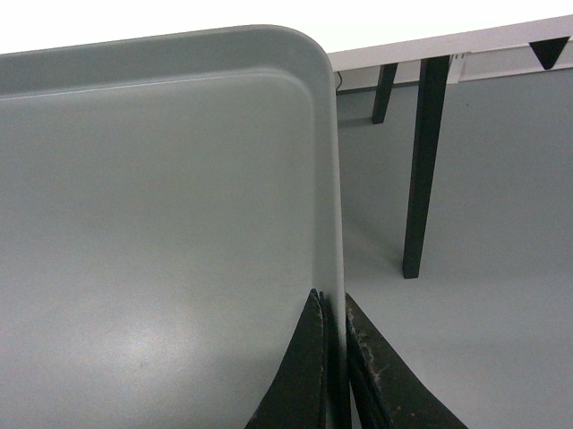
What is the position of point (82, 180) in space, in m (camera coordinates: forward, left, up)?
(0.135, 0.079, 0.016)

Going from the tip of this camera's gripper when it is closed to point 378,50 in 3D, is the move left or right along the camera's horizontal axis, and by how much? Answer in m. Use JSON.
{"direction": "right", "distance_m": 0.062}

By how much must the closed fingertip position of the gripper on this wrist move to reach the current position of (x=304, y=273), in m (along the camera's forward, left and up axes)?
(0.009, 0.005, 0.007)

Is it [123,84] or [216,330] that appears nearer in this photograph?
[216,330]

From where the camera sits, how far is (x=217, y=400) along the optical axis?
95 mm

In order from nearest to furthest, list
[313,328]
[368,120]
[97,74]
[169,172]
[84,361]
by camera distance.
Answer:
[313,328], [84,361], [169,172], [97,74], [368,120]

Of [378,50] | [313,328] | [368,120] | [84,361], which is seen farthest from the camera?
[368,120]

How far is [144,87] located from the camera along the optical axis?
0.161 meters

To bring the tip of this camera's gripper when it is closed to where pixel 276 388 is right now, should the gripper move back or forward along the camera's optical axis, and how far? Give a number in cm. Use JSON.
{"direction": "back", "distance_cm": 3.6}

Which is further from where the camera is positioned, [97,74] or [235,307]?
[97,74]

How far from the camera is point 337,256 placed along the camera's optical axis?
91mm

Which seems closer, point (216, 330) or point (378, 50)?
point (216, 330)

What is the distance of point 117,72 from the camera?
158 mm

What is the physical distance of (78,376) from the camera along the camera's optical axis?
10.0cm

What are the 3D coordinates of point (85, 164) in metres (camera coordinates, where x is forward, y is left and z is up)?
(0.140, 0.081, 0.023)

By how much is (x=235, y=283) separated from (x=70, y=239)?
0.200 ft

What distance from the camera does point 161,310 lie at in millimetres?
107

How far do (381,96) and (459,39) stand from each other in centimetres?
81.7

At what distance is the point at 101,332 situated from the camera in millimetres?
105

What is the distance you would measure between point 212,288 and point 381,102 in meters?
1.103

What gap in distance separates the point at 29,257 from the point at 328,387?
0.107 m

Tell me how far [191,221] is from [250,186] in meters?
0.024

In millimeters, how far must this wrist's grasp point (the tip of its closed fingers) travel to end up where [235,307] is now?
26

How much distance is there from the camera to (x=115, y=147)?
143 mm

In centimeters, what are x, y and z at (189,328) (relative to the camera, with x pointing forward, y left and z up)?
(10.3, 3.0, -3.1)

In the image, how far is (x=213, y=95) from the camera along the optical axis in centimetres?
15.3

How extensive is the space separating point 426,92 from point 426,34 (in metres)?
0.323
